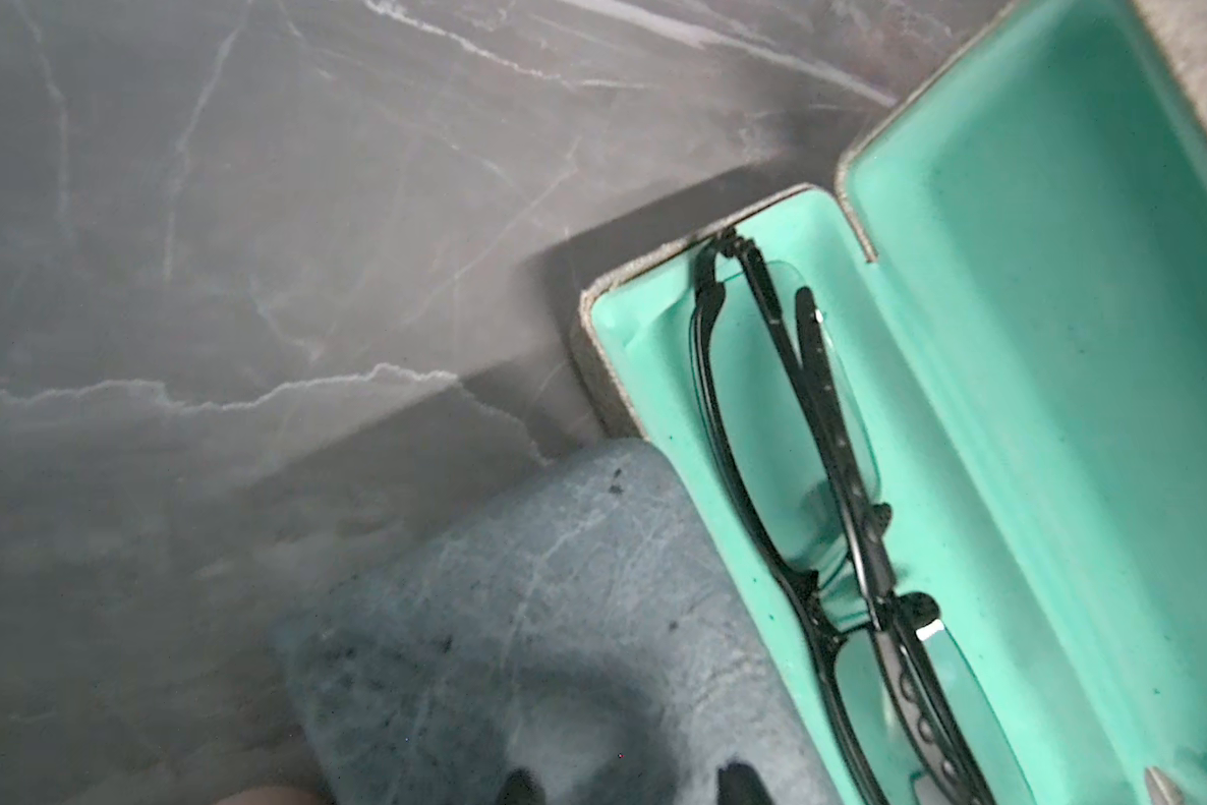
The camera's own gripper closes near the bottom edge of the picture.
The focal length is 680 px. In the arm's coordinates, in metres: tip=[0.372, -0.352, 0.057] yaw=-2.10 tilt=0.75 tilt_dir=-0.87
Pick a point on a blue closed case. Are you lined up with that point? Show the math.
Blue closed case: at (522, 645)
Spot straight below the gripper: (643, 784)
Gap right in the image: about -0.018 m
Gap up in the image: about 0.019 m
Image right, in the arm's axes = (cos(yaw), sin(yaw)) = (cos(-2.10), sin(-2.10)) = (-0.505, -0.863)
Image up, in the arm's axes = (-sin(yaw), cos(yaw)) = (0.863, -0.505)
Move = gap right * image right + gap up * image up = -0.018 * (-0.505, -0.863) + 0.019 * (0.863, -0.505) = (0.025, 0.006) m
Goal = tip + move = (0.372, -0.352) + (0.025, 0.006) = (0.397, -0.346) m
Length of the move = sqrt(0.025^2 + 0.006^2) = 0.026 m
Lined up (within 0.02 m)? 0.026 >= 0.02, so no
